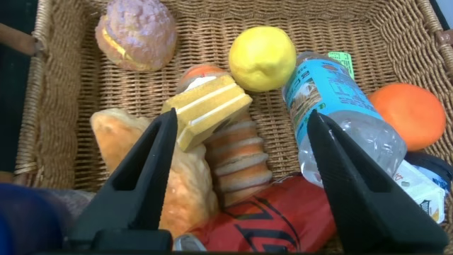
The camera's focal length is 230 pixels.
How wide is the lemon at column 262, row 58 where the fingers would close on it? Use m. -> ~0.063 m
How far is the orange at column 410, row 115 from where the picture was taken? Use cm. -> ~22.0 cm
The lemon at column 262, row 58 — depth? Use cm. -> ~20.3 cm
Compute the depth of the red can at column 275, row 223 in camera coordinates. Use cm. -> ~14.2 cm
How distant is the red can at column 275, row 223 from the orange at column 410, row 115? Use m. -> ~0.182 m
